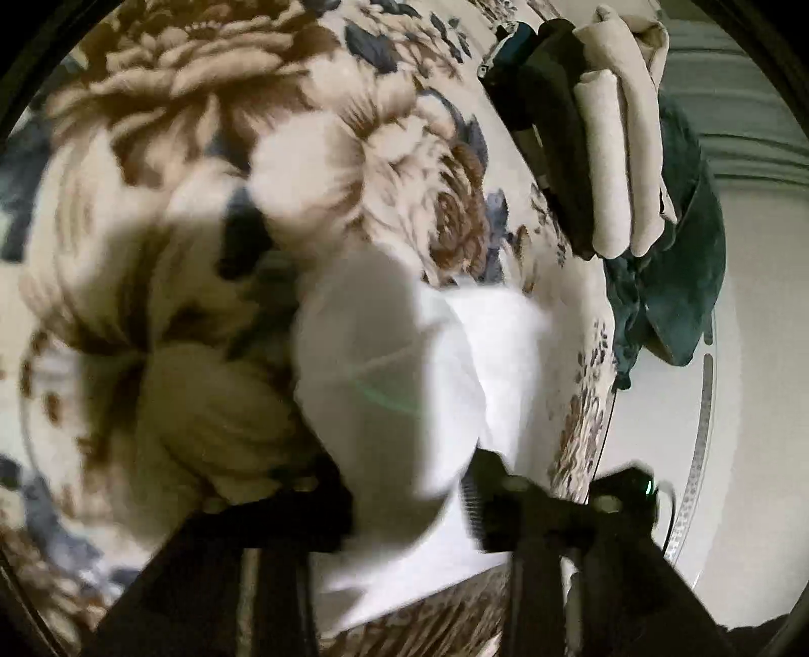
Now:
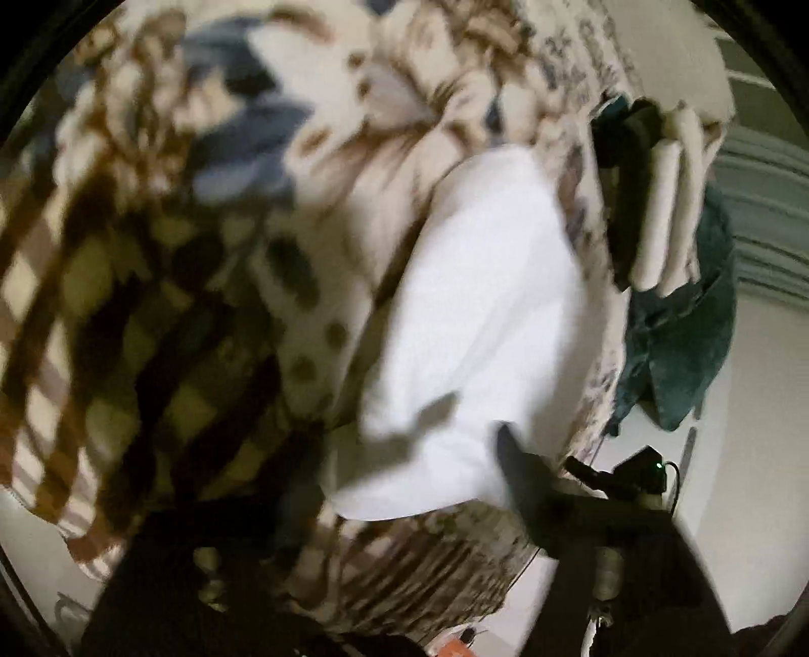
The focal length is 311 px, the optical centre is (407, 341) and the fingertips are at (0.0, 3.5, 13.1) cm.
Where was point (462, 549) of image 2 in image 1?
[452, 610]
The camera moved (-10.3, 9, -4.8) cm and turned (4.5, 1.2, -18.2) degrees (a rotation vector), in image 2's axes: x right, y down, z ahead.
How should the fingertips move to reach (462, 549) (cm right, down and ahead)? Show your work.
In image 1: (452, 610)
Lens distortion: too large to triangulate
Depth by eye ≈ 25.1 cm
Right of the camera ≈ 5.4 cm
Down from the camera ≈ 20.4 cm
Offset = (right, down, depth) − fingertips = (5.4, 20.4, 25.1) − (0.0, 3.5, 13.1) = (5.4, 16.9, 12.0) cm
Between the fingers? no
